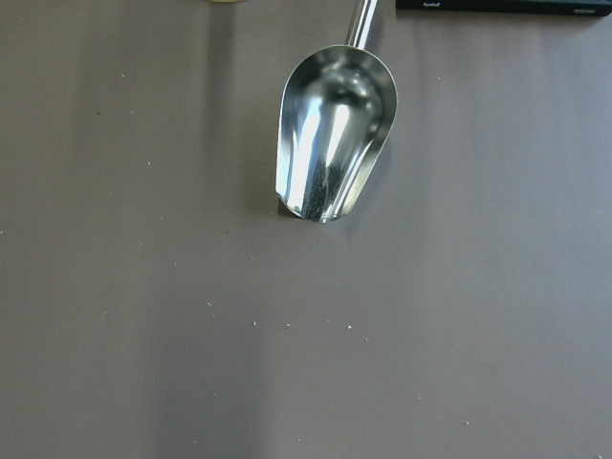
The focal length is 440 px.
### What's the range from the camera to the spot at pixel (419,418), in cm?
Roughly 36.4 cm.

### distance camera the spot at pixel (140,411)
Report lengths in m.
Roughly 0.367 m.

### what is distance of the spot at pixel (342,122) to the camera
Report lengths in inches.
Roughly 15.3 in.

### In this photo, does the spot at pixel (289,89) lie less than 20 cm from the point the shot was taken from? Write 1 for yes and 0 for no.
0

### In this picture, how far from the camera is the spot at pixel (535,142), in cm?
Roughly 40.8 cm.

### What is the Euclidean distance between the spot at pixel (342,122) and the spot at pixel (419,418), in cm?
Roughly 25.8 cm.

